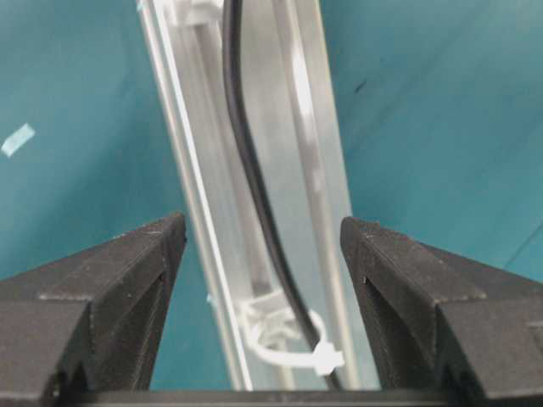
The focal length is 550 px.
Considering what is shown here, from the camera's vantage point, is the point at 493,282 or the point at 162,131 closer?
the point at 493,282

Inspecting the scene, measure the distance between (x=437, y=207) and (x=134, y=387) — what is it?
0.197 metres

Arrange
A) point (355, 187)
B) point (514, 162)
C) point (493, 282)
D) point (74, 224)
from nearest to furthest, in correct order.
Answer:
1. point (493, 282)
2. point (74, 224)
3. point (355, 187)
4. point (514, 162)

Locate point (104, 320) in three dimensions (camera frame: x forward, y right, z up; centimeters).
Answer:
(9.6, -2.8, -1.9)

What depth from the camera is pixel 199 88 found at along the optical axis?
7.42 inches

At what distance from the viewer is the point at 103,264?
0.360ft

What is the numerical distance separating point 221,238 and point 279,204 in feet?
0.087

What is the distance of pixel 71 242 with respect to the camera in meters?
0.208

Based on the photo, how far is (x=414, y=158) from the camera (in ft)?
0.870

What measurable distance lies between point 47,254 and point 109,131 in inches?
2.03

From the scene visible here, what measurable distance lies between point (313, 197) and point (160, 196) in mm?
60

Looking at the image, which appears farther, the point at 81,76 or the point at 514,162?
the point at 514,162

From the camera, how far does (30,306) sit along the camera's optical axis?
89 millimetres

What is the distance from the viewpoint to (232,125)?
0.194 metres

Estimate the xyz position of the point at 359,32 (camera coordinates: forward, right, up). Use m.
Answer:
(0.240, 0.040, 0.078)

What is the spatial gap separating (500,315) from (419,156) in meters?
0.187

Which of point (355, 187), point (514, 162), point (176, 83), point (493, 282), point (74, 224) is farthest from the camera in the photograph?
point (514, 162)

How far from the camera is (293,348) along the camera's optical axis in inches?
8.78

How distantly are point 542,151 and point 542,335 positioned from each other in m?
0.245

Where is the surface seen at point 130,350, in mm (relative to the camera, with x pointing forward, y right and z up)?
(121, -30, -30)

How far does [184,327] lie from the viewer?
0.232 metres

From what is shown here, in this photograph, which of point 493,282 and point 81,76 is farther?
point 81,76

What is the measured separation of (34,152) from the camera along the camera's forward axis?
0.197m
